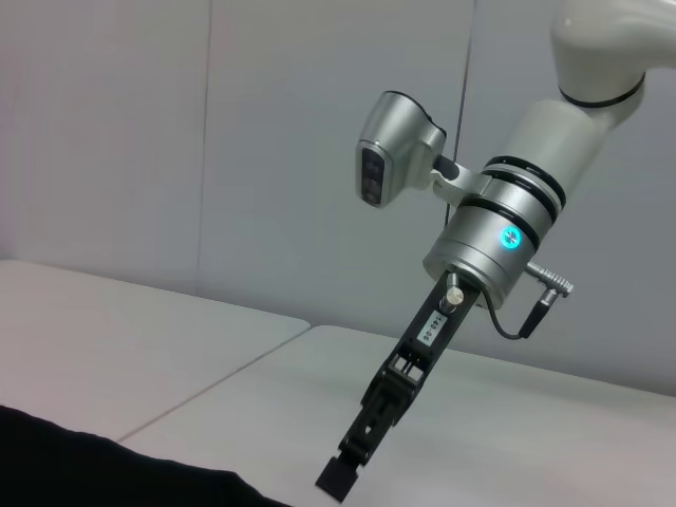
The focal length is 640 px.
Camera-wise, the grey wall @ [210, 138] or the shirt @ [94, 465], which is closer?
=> The shirt.
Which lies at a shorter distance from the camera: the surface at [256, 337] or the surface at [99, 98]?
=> The surface at [256, 337].
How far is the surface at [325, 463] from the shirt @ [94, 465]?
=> About 18.4 cm.
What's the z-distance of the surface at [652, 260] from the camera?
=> About 79.8 cm.
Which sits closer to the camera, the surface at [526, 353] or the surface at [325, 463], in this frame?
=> The surface at [325, 463].
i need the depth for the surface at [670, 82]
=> About 76.4 cm.
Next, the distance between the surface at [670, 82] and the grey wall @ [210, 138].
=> About 61.9 cm.
